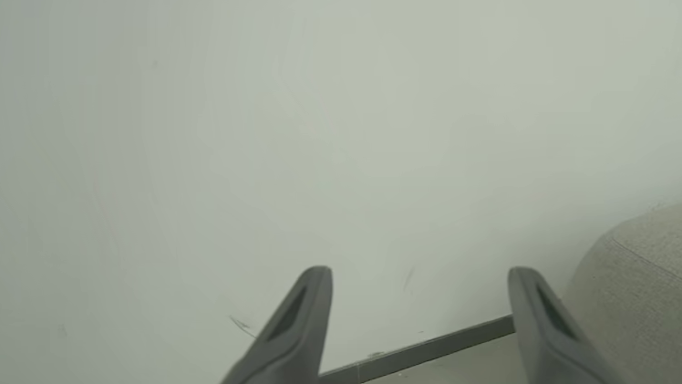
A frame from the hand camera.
Prompt: Compare the depth of the point at [313, 36] and the point at [140, 364]. Which is farther?
1) the point at [313, 36] 2) the point at [140, 364]
Response: 2)

Prompt: Depth estimate for the point at [26, 98], please.
1) 21.5 inches 2) 13.2 inches
Response: 1)

Prompt: Let me know the depth of the point at [372, 135].
1) 17.0 inches 2) 7.5 inches 3) 11.3 inches 4) 25.6 inches
Response: 4)

Prompt: Need the farther of the point at [598, 79] and the point at [658, 357] from the camera.
1) the point at [598, 79] 2) the point at [658, 357]
Response: 1)

Prompt: Tell me the distance from the camera to the point at [373, 220].
1) 60.4 inches 2) 27.5 inches 3) 12.5 inches 4) 5.7 inches
Response: 2)

Prompt: In three-dimensional space, how far apart are the point at [140, 364] and the point at [372, 135]?
1) 18.2 inches 2) 12.0 inches
Response: 1)

